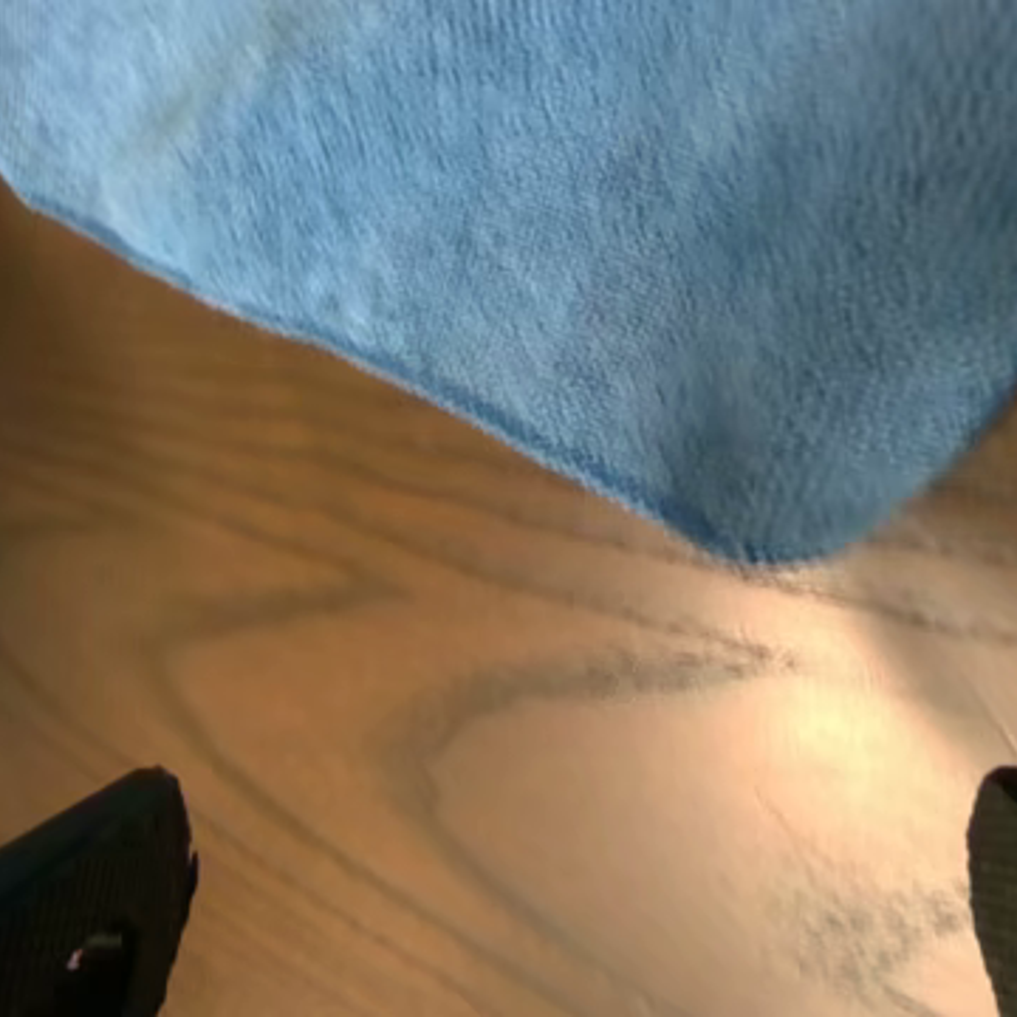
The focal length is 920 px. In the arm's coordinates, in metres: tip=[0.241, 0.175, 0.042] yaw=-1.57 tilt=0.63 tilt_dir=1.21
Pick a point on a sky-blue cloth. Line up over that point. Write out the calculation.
Sky-blue cloth: at (702, 230)
Going straight down, the gripper lands at: (775, 667)
Gap right in the image ≈ -0.014 m
Gap up in the image ≈ 0.065 m
Image right, in the arm's axes = (cos(yaw), sin(yaw)) = (cos(-1.57), sin(-1.57)) = (0.001, -1.000)
Image up, in the arm's axes = (-sin(yaw), cos(yaw)) = (1.000, 0.001)
Move = gap right × image right + gap up × image up = -0.014 × (0.001, -1.000) + 0.065 × (1.000, 0.001) = (0.065, 0.014) m
Goal = tip + move = (0.241, 0.175) + (0.065, 0.014) = (0.306, 0.189) m
Length of the move = √(0.065² + 0.014²) = 0.066 m
Lined up before the move (within 0.02 m)? 0.066 ≥ 0.02, so no
